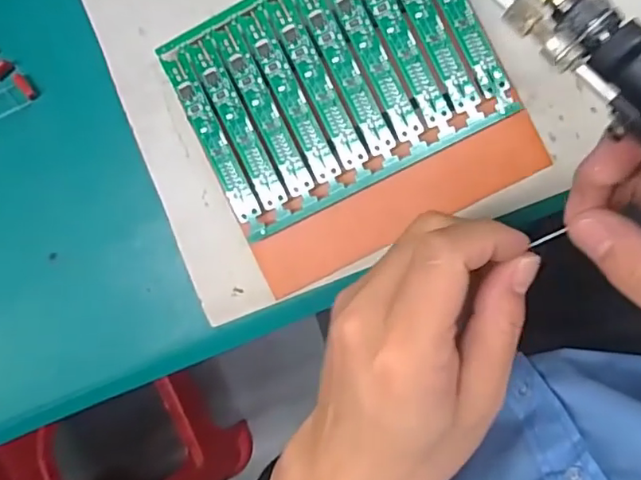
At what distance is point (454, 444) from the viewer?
0.727 feet

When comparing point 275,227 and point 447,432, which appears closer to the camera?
point 447,432

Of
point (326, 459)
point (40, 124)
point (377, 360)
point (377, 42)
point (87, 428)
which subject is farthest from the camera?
point (87, 428)

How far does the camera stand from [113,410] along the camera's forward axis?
1.197 meters

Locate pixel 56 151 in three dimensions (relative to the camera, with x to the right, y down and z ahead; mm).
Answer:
(-162, -58, 376)

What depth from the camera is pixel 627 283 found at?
0.644 feet

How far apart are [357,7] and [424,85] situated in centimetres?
5.6

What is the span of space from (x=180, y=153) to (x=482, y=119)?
0.176 m

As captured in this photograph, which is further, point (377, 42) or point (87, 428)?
point (87, 428)

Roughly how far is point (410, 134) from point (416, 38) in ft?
0.168

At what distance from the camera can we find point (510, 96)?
276 millimetres

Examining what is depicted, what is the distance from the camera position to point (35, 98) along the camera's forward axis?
1.185ft

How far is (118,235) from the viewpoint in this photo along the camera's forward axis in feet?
1.292

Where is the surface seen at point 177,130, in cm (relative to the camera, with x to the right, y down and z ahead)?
(-8.1, -6.6, 33.7)

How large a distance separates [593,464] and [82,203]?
1.176 feet

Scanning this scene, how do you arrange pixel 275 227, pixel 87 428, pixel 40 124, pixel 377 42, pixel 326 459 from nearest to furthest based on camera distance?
pixel 326 459 < pixel 377 42 < pixel 275 227 < pixel 40 124 < pixel 87 428

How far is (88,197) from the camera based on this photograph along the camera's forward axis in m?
0.388

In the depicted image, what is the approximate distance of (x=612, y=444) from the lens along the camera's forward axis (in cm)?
33.1

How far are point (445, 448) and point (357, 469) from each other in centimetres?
3.6

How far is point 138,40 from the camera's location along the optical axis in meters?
0.337

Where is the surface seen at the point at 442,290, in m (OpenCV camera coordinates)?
(0.044, 0.017, 0.196)

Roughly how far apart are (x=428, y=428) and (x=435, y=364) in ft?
0.089
